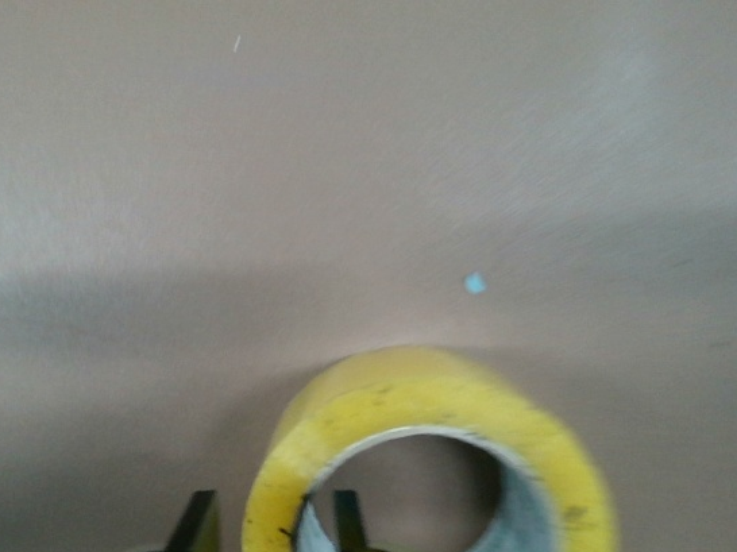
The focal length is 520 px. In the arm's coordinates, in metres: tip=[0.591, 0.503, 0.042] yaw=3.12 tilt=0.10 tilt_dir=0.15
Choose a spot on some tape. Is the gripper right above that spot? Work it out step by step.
Tape: at (551, 539)
Going straight down, the gripper lands at: (275, 516)
Offset right in the picture ≈ 0.082 m
Offset up in the picture ≈ -0.002 m
Picture right, in the arm's axes = (cos(yaw), sin(yaw)) = (cos(3.12), sin(3.12)) = (-1.000, 0.022)
Picture up, in the arm's axes = (-sin(yaw), cos(yaw)) = (-0.022, -1.000)
Move = offset right · picture right + offset up · picture up = 0.082 · (-1.000, 0.022) + (-0.002) · (-0.022, -1.000) = (-0.082, 0.004) m
New position = tip + move = (0.591, 0.503) + (-0.082, 0.004) = (0.509, 0.507) m
Length of the move = √((-0.082)² + 0.004²) = 0.082 m
Lined up (within 0.02 m)? 0.082 ≥ 0.02, so no
